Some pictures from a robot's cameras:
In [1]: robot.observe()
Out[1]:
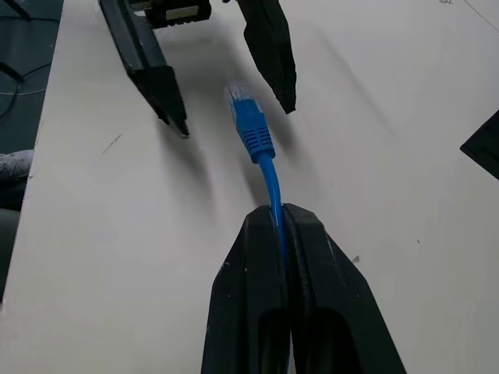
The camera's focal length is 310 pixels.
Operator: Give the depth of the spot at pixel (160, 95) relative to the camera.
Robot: Seen from the camera, the spot at pixel (160, 95) lies at a depth of 13.7 cm.
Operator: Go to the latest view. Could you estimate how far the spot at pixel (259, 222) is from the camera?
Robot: The spot at pixel (259, 222) sits 8.0 cm from the camera.
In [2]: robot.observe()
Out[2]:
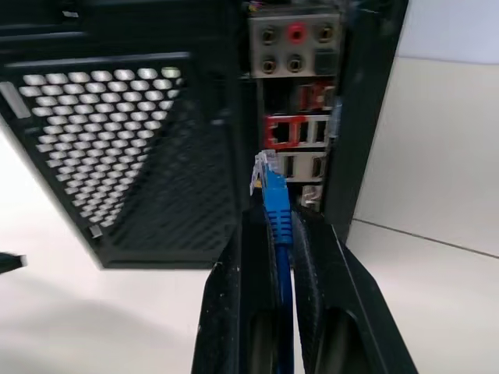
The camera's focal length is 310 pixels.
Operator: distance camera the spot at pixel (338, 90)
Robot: The range from the camera to the spot at pixel (338, 90) is 13.9 cm.
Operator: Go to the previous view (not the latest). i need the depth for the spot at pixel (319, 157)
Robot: The spot at pixel (319, 157) has a depth from the camera of 19.6 cm.
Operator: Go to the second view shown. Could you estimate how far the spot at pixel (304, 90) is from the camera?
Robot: From where the picture was taken, the spot at pixel (304, 90) is about 14.2 cm away.
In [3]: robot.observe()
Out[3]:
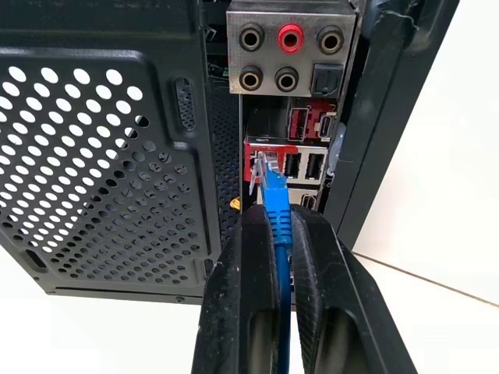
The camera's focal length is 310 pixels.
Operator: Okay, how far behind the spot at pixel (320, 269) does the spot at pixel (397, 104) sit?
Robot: Subtracting the depth of the spot at pixel (320, 269) from that of the spot at pixel (397, 104) gives 3.4 cm.
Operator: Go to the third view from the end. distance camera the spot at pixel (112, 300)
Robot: The spot at pixel (112, 300) sits 14.5 cm from the camera.
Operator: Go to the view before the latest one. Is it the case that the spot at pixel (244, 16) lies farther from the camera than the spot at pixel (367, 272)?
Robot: Yes
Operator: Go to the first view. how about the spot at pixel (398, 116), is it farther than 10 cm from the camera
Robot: Yes
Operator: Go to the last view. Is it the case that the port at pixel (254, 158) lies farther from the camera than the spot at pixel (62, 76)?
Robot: Yes
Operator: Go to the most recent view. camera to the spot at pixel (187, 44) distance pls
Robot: The depth of the spot at pixel (187, 44) is 9.1 cm.
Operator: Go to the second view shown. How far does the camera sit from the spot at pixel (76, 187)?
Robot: Relative to the camera, the spot at pixel (76, 187) sits at a depth of 18.6 cm.
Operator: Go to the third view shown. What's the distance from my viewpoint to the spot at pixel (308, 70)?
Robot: Looking through the camera, the spot at pixel (308, 70) is about 9.9 cm away.
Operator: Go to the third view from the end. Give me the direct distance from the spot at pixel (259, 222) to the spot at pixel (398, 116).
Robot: Taking depth into account, the spot at pixel (259, 222) and the spot at pixel (398, 116) are 18.8 cm apart.
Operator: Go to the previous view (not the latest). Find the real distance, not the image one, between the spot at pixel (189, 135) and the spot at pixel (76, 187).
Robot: The spot at pixel (189, 135) and the spot at pixel (76, 187) are 8.4 cm apart.
